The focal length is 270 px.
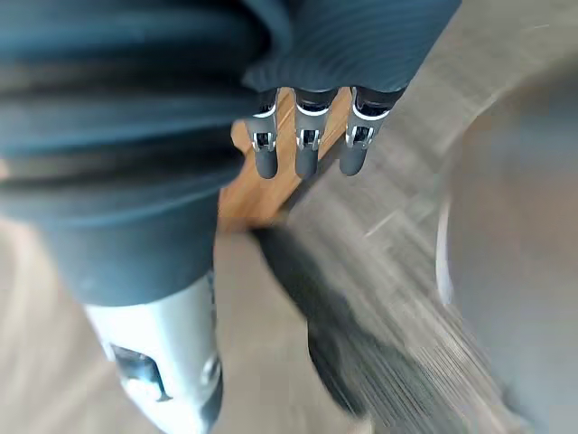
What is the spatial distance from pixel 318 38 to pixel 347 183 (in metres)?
0.684

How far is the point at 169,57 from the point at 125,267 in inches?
2.11

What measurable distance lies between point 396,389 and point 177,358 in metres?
0.661

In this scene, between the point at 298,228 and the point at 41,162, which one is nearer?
the point at 41,162

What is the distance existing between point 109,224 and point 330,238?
2.251 ft

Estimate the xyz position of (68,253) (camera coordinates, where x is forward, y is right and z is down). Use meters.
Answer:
(0.064, -0.050, 0.006)

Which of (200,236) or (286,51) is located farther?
(200,236)

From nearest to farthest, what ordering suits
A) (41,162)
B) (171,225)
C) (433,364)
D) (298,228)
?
(41,162) → (171,225) → (433,364) → (298,228)

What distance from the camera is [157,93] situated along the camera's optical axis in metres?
0.048

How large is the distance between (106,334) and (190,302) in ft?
0.099

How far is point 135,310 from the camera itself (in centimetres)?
8.7

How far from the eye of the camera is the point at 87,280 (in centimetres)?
7.2

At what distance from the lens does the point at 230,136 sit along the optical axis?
0.068 metres

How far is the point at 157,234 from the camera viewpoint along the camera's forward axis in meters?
0.074

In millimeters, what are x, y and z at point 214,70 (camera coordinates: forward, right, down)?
(54, -13, -31)

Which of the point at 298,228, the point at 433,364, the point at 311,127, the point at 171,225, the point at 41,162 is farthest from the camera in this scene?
the point at 298,228

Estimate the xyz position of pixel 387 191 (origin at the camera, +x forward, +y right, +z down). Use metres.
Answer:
(0.671, 0.261, -0.090)

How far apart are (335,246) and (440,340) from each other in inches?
12.02

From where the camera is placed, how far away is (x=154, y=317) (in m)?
0.090

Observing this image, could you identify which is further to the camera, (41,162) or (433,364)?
(433,364)

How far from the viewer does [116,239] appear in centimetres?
6.3

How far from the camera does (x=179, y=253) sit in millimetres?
85

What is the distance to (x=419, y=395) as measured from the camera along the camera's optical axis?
1.920 ft
